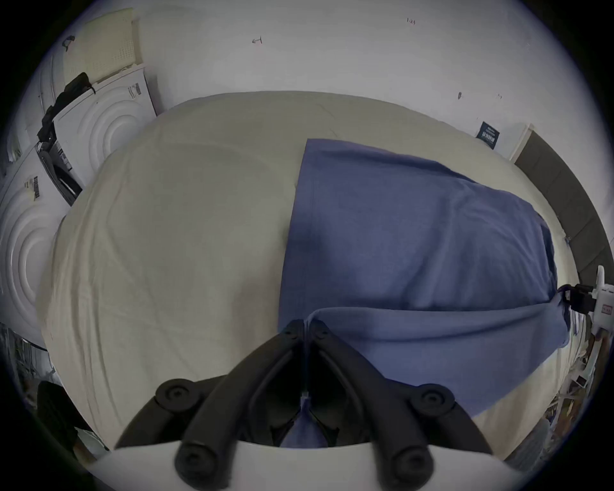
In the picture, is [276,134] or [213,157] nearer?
[213,157]

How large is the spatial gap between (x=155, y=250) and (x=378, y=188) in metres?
0.266

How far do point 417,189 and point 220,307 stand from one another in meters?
0.260

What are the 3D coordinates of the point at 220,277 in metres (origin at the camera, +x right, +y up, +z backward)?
(-0.075, -0.028, -0.145)

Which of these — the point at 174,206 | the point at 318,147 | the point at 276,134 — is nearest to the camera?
the point at 174,206

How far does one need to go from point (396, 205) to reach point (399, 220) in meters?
0.021

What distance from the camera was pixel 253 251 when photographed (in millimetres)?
158

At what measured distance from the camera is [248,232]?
168 mm

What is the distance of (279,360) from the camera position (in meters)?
0.069

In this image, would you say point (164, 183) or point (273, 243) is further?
point (164, 183)

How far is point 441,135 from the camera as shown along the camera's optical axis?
0.408 m

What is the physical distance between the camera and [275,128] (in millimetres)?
301

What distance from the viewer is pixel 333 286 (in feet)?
0.475

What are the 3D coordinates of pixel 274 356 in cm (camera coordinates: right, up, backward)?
(-1.5, -5.0, -7.1)

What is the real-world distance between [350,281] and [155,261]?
198 millimetres

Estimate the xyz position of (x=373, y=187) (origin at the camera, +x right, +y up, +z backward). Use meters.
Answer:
(0.078, 0.069, -0.197)

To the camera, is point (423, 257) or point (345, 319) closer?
point (345, 319)

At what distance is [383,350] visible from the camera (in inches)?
5.05

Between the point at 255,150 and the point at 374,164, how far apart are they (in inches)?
7.00

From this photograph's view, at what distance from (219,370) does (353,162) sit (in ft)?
0.872

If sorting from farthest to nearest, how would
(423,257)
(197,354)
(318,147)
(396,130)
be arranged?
(396,130)
(318,147)
(423,257)
(197,354)

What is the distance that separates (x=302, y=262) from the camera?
15.5cm

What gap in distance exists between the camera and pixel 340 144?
23.2cm
